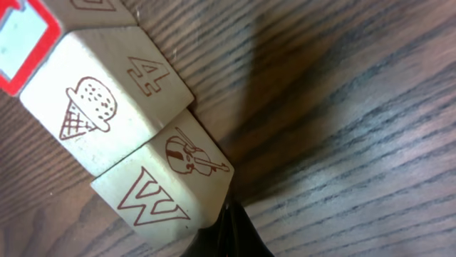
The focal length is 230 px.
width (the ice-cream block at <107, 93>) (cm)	4
